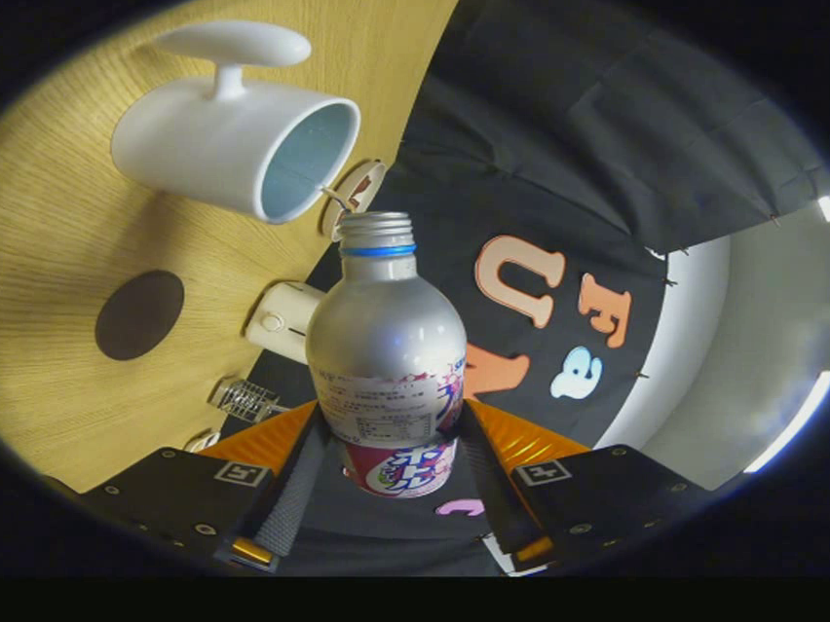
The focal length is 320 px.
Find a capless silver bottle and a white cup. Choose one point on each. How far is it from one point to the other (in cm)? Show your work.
Capless silver bottle: at (387, 347), depth ≈ 9.9 cm
White cup: at (231, 148), depth ≈ 8.6 cm
Gap in the image plane ≈ 9.1 cm
Depth gap = 9.9 − 8.6 = 1.3 cm
Straight-line distance = √(gap in the image plane² + depth gap²) = √(9.1² + 1.3²) = 9.2 cm
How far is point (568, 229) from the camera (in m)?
0.885
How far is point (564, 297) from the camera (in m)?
0.885
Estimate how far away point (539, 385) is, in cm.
86.2
